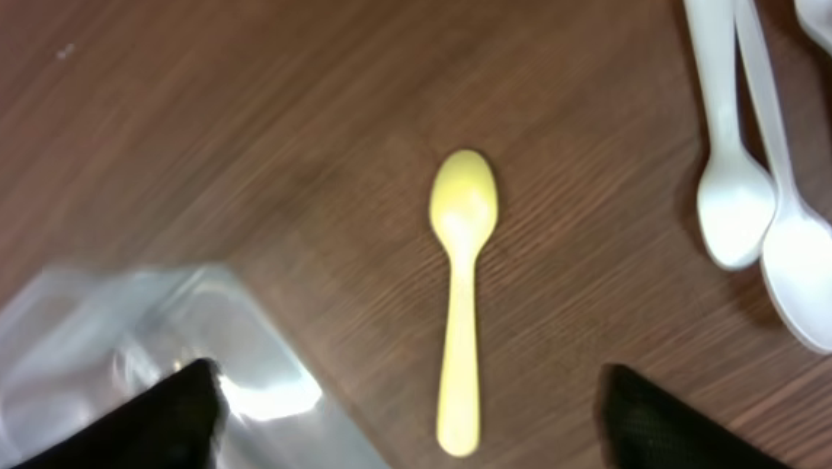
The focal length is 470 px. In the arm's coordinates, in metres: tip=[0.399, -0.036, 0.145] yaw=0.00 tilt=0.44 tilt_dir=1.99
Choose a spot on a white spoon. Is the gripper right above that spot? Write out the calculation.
White spoon: at (803, 257)
Spot straight below the gripper: (465, 270)
Offset right in the image ≈ 0.151 m
Offset up in the image ≈ 0.012 m
Image right, in the arm's axes = (cos(yaw), sin(yaw)) = (cos(0.00), sin(0.00)) = (1.000, 0.000)
Image up, in the arm's axes = (-sin(yaw), cos(yaw)) = (0.000, 1.000)
Move = offset right × image right + offset up × image up = 0.151 × (1.000, 0.000) + 0.012 × (0.000, 1.000) = (0.151, 0.012) m
New position = tip + move = (0.399, -0.036) + (0.151, 0.012) = (0.550, -0.024) m
Distance to move = √(0.151² + 0.012²) = 0.151 m
Lined up (within 0.02 m)? 0.151 ≥ 0.02, so no
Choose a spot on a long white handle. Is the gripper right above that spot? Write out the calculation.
Long white handle: at (716, 79)
Spot straight below the gripper: (465, 270)
Offset right in the image ≈ 0.115 m
Offset up in the image ≈ 0.092 m
Image right, in the arm's axes = (cos(yaw), sin(yaw)) = (cos(0.00), sin(0.00)) = (1.000, 0.000)
Image up, in the arm's axes = (-sin(yaw), cos(yaw)) = (0.000, 1.000)
Move = offset right × image right + offset up × image up = 0.115 × (1.000, 0.000) + 0.092 × (0.000, 1.000) = (0.115, 0.092) m
New position = tip + move = (0.399, -0.036) + (0.115, 0.092) = (0.514, 0.056) m
Distance to move = √(0.115² + 0.092²) = 0.147 m
Lined up (within 0.02 m)? 0.147 ≥ 0.02, so no
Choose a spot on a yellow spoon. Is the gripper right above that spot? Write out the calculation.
Yellow spoon: at (464, 204)
Spot straight below the gripper: (465, 270)
Offset right in the image ≈ 0.000 m
Offset up in the image ≈ 0.033 m
Image right, in the arm's axes = (cos(yaw), sin(yaw)) = (cos(0.00), sin(0.00)) = (1.000, 0.000)
Image up, in the arm's axes = (-sin(yaw), cos(yaw)) = (0.000, 1.000)
Move = offset right × image right + offset up × image up = 0.000 × (1.000, 0.000) + 0.033 × (0.000, 1.000) = (0.000, 0.033) m
New position = tip + move = (0.399, -0.036) + (0.000, 0.033) = (0.399, -0.003) m
Distance to move = √(0.000² + 0.033²) = 0.033 m
Lined up (within 0.02 m)? 0.033 ≥ 0.02, so no
